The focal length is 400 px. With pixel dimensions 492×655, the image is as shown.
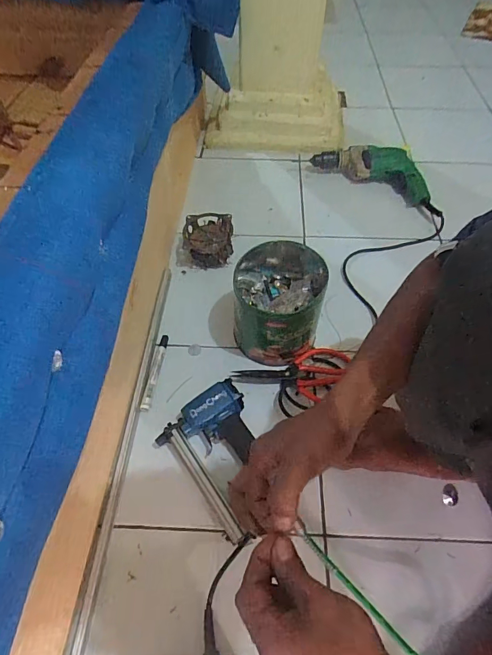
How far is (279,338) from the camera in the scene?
61.4 centimetres

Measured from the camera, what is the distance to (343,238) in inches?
33.75

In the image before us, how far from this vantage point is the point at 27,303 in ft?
1.233

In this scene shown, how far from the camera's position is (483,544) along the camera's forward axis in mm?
526

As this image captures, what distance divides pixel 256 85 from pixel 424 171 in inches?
18.03

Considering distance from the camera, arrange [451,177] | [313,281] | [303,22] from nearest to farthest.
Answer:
[313,281] < [303,22] < [451,177]

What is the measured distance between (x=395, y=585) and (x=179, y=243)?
69.8cm

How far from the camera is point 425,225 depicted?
33.80 inches

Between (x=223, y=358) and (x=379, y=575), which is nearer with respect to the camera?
(x=379, y=575)

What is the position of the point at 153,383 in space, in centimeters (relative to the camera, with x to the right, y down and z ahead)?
(-15.1, 9.1, 65.0)

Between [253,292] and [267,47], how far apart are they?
529 millimetres

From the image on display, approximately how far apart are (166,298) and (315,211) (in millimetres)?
406

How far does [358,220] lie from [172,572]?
0.756 m

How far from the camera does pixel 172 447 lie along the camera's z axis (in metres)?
0.593

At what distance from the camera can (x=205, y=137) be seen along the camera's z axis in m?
1.040

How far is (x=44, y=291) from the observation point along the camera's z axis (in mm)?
392

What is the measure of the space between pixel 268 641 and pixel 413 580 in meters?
0.312

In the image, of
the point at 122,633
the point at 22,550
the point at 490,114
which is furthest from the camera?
the point at 490,114

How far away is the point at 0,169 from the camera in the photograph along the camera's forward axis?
48.8 centimetres

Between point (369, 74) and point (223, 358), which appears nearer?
point (223, 358)

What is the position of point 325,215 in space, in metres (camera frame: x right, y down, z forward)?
(0.179, -0.254, 0.901)

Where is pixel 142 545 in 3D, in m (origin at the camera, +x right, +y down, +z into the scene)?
(-0.138, 0.293, 0.534)

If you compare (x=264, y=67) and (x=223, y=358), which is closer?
(x=223, y=358)
